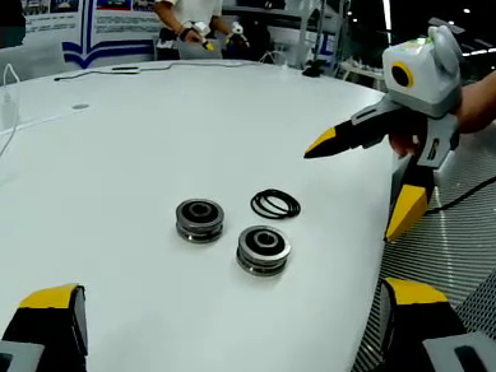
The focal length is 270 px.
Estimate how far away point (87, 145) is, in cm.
36.6
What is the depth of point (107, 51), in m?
2.252
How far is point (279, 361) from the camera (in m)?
0.132
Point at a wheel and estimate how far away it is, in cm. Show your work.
Location: (199, 219)
Edges: (176, 220), (223, 220)
Size in the image = 223 − 176 = 47 px
Physical size ≈ 4.0 cm
Distance from the camera = focal length × physical size / size in the image = 270 × 4.0 / 47 = 23.0 cm
